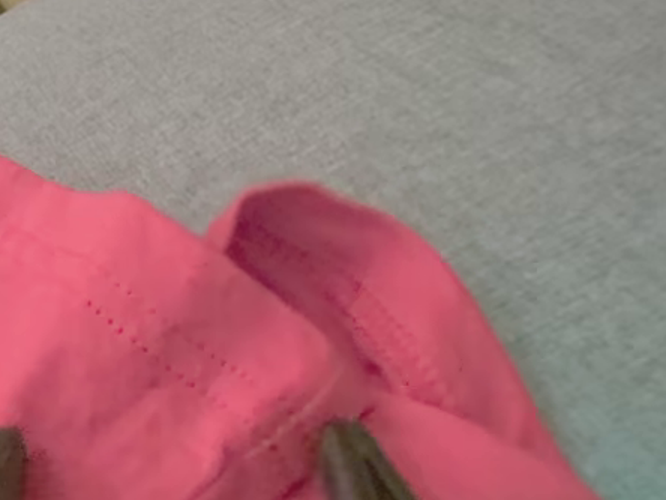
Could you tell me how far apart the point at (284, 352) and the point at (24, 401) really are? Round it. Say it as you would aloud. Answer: four centimetres
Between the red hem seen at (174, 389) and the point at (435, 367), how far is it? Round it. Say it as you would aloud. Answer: four centimetres
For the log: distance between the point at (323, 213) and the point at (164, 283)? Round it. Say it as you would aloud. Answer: three centimetres
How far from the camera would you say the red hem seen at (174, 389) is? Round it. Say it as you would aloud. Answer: ten centimetres
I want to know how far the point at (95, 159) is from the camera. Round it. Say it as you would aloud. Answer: eighteen centimetres
